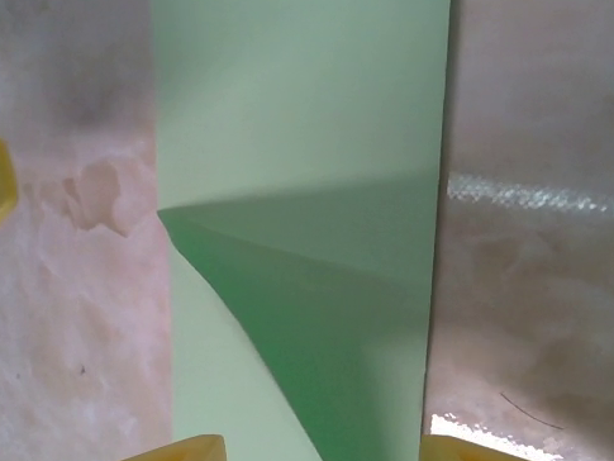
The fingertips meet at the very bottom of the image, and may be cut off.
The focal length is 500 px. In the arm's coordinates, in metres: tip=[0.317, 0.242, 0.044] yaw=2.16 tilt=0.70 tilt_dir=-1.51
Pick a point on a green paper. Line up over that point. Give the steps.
Green paper: at (301, 69)
Going straight down, the gripper lands at: (407, 400)
Offset right in the picture ≈ -0.030 m
Offset up in the picture ≈ 0.081 m
Picture right, in the arm's axes = (cos(yaw), sin(yaw)) = (cos(2.16), sin(2.16)) = (-0.556, 0.831)
Picture up, in the arm's axes = (-sin(yaw), cos(yaw)) = (-0.831, -0.556)
Move = offset right * picture right + offset up * picture up = -0.030 * (-0.556, 0.831) + 0.081 * (-0.831, -0.556) = (-0.051, -0.070) m
New position = tip + move = (0.317, 0.242) + (-0.051, -0.070) = (0.266, 0.172) m
Length of the move = sqrt((-0.051)^2 + (-0.070)^2) = 0.087 m
Lined up to begin with (within 0.02 m)? 0.087 >= 0.02, so no
